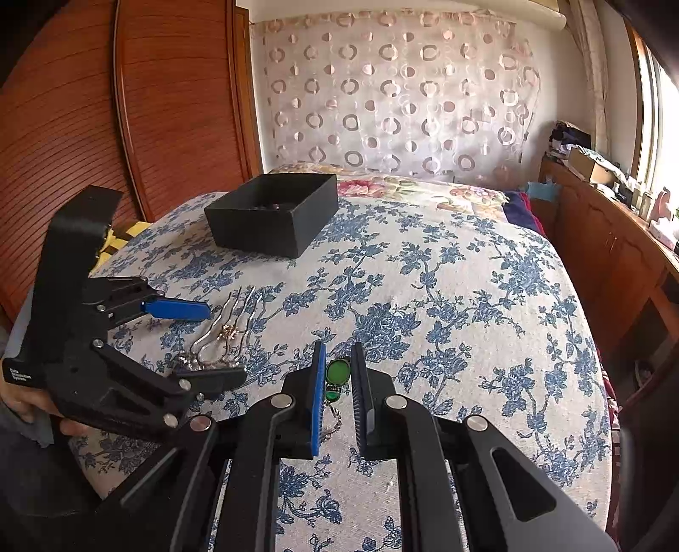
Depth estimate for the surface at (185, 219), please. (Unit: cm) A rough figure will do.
41 centimeters
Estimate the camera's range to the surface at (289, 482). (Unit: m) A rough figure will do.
0.12 meters
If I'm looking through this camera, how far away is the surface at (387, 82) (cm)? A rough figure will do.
154 centimeters
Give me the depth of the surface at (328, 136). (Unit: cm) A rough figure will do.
197 centimeters
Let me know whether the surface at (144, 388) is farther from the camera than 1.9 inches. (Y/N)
Y
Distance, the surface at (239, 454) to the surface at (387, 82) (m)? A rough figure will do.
2.22 meters
